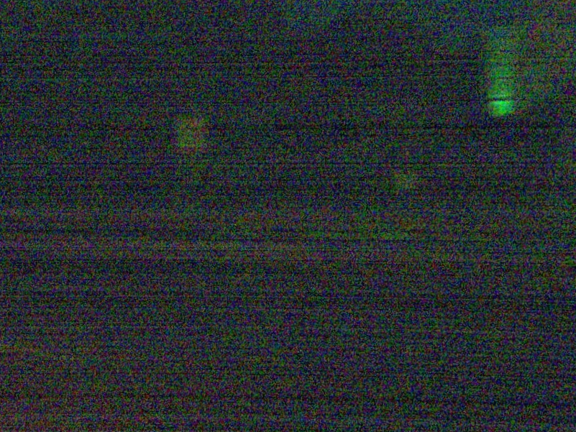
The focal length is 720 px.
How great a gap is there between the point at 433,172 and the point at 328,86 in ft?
19.2

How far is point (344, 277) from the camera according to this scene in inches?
390

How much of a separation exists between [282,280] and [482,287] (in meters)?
2.48

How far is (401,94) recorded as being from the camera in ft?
109

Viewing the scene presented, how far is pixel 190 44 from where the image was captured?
31993 mm

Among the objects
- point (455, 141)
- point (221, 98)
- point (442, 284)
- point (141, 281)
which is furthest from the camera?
point (455, 141)

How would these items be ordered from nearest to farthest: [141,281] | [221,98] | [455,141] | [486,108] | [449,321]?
1. [449,321]
2. [141,281]
3. [221,98]
4. [455,141]
5. [486,108]

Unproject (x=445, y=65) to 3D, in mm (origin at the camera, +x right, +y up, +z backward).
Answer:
(7540, 7291, -38237)

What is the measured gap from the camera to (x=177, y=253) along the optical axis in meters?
11.1

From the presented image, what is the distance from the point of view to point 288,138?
1342 inches

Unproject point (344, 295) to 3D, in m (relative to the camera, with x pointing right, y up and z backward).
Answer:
(0.68, -0.98, -9.67)

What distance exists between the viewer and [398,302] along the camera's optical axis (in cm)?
933

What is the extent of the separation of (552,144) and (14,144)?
90.5 feet

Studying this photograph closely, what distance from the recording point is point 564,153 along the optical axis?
34.0 meters

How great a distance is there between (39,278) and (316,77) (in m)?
24.4

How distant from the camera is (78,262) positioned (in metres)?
12.6

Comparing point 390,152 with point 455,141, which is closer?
point 390,152

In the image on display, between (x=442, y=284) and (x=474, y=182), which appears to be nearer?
(x=442, y=284)

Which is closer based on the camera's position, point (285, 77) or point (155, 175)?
point (285, 77)

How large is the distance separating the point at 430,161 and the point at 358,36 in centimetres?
651

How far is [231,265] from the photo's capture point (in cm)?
1109

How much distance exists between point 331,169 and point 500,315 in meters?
27.6

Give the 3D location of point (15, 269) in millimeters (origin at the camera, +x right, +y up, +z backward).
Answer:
(-5027, -992, -12704)
